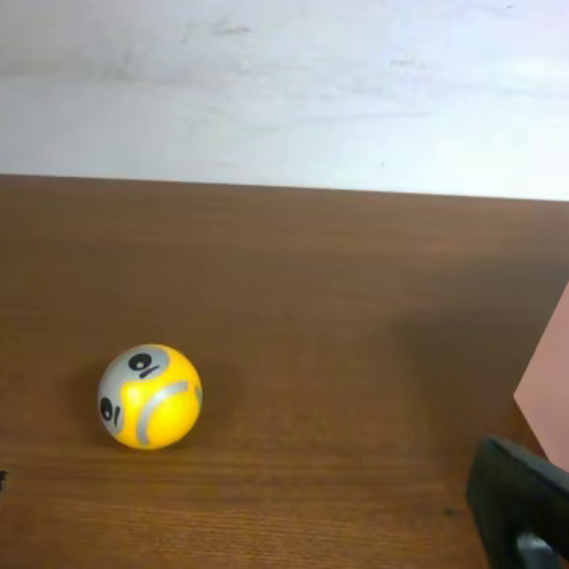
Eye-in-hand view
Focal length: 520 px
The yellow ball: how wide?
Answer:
5.7 centimetres or so.
